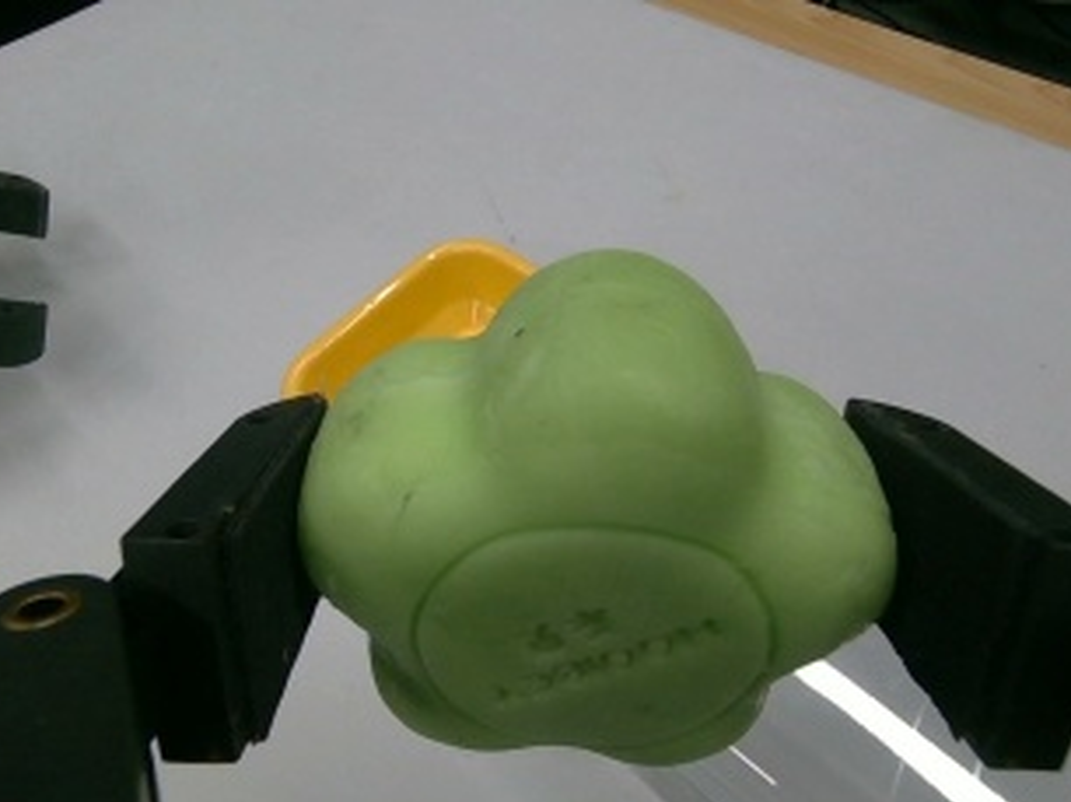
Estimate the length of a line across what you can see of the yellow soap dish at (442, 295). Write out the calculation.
True span ~ 8.4 cm
Opposite edges: (287, 375), (519, 259)
Apparent span = sqrt((519 - 287)**2 + (375 - 259)**2) = 259 px
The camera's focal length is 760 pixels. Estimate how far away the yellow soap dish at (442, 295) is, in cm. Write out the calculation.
Distance from the camera = focal length * true span / apparent span = 760 * 8.4 / 259 = 24.6 cm
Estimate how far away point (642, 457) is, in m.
0.065
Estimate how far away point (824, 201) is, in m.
0.310
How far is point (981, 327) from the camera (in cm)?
26.8
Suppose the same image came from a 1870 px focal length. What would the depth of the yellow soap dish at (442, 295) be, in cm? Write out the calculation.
Distance from the camera = focal length * true span / apparent span = 1870 * 8.4 / 259 = 60.6 cm
